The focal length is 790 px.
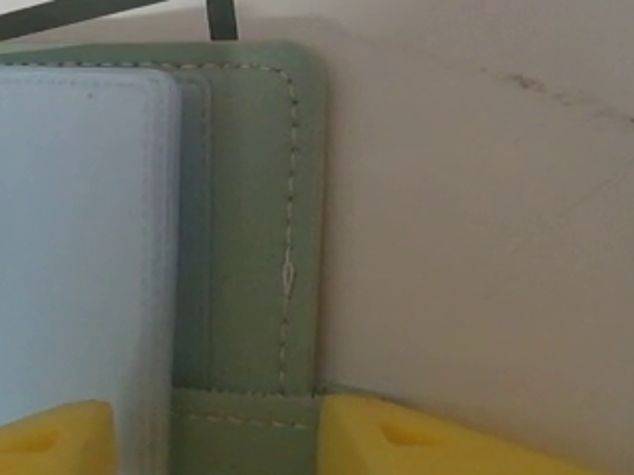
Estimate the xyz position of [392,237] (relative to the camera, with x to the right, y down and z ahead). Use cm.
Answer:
(0.9, 0.0, 9.5)

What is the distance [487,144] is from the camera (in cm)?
9.0

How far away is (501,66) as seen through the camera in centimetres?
8.8

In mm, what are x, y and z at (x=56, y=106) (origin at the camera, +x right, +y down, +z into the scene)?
(-33, -17, 96)

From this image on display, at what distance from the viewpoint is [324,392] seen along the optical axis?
0.100 m

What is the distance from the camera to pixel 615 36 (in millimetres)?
83

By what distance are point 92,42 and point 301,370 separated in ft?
0.173

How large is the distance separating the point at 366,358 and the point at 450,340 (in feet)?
0.034

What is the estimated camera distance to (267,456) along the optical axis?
0.323 feet

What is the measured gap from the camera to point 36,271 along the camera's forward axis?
0.101 m

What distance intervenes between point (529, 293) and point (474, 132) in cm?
1.9

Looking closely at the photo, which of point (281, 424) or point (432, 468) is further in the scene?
point (281, 424)

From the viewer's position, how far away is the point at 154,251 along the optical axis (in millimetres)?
94

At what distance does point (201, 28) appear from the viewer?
0.325 feet

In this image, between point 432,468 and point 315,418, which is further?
point 315,418

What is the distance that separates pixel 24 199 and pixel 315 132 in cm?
4.0

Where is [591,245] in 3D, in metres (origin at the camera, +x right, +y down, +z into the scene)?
(0.028, 0.001, 0.088)

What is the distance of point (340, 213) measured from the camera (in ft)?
0.317

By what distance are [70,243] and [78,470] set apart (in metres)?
0.033

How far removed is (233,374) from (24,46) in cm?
5.6
